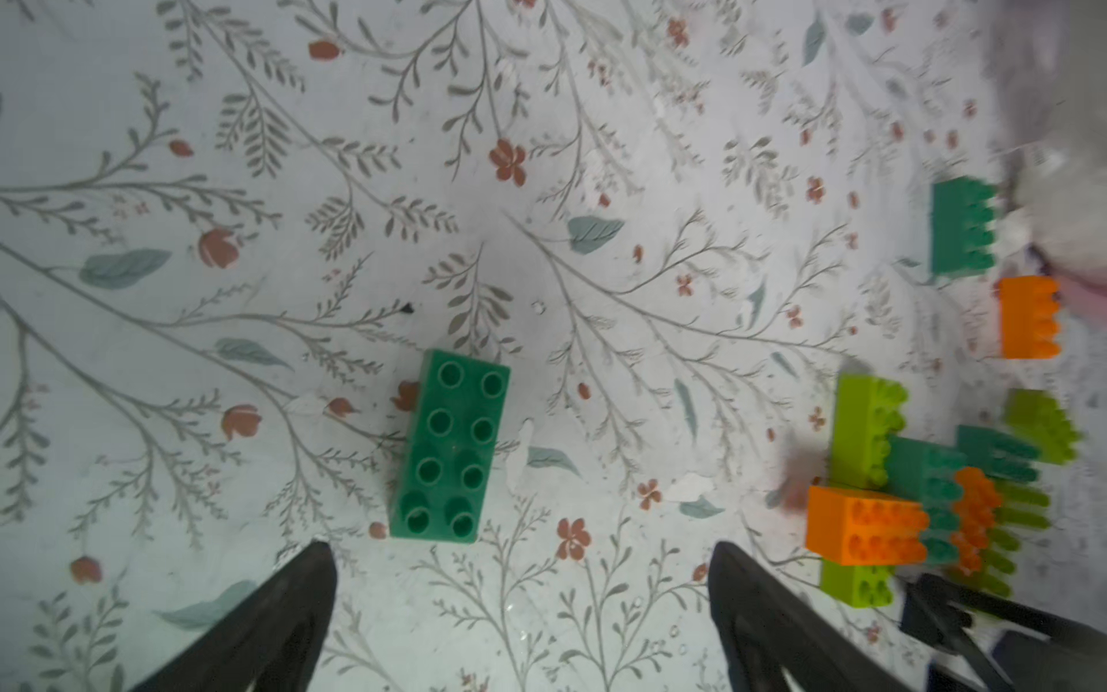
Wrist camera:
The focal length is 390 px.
Q: 5 cm of clearance, enough for the loose dark green brick? True or false?
A: True
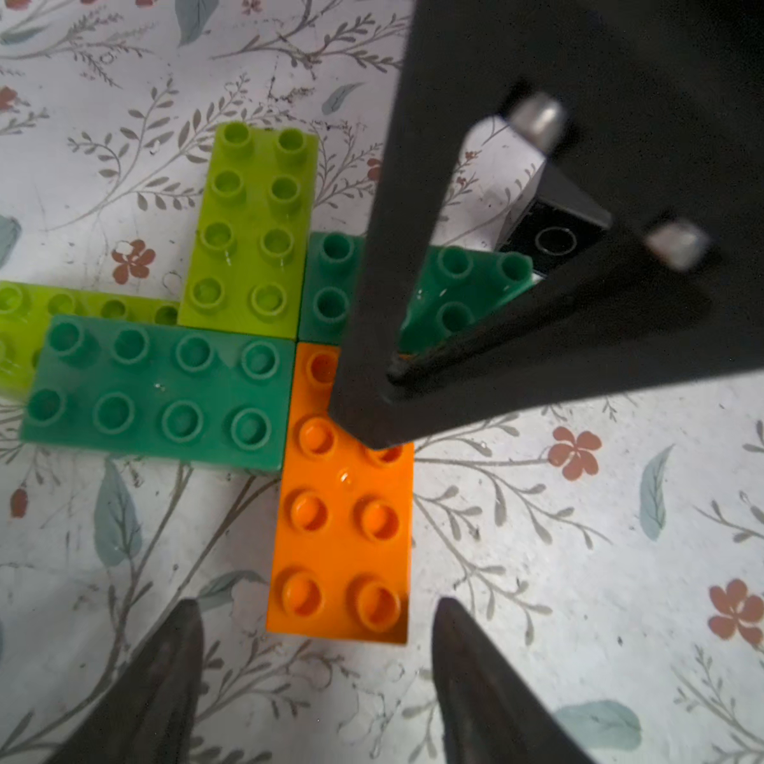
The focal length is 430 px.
Q: 1 cm of clearance, enough for the lime green brick near x=252, y=225? True or false?
A: False
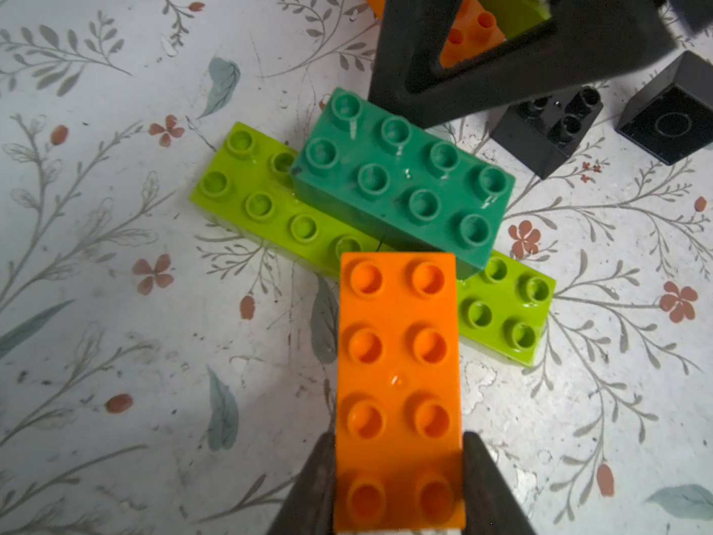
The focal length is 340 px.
Q: 2.1 cm of clearance, enough for the dark green brick near x=404, y=190? True or false?
A: False
